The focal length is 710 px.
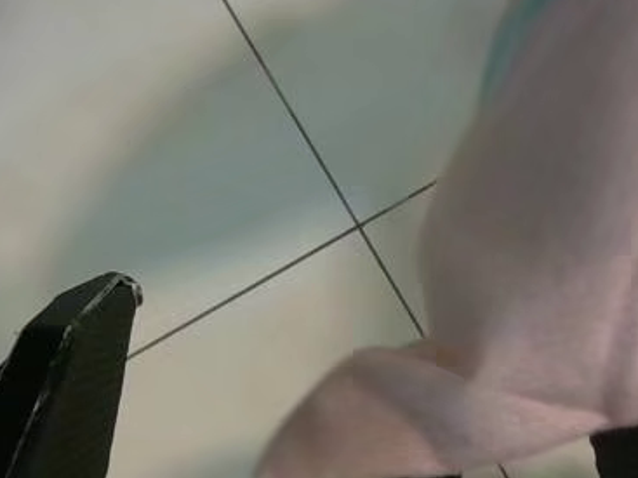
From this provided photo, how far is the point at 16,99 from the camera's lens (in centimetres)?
80.7

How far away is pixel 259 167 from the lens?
0.704 meters

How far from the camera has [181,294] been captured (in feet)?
2.254

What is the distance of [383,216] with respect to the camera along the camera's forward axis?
689 mm

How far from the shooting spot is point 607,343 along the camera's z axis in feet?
0.247

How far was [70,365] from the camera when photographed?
8.2 cm

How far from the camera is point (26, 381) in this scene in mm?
79

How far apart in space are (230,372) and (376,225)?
0.197m

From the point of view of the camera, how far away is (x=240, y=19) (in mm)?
742

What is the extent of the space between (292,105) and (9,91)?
347mm

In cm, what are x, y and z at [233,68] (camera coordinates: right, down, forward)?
(-8.8, -17.7, 73.0)

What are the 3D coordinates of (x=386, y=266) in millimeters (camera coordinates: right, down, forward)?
(64, 26, 679)

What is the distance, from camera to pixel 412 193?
0.694 m

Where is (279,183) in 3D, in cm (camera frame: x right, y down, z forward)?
(-4.0, -5.5, 69.8)
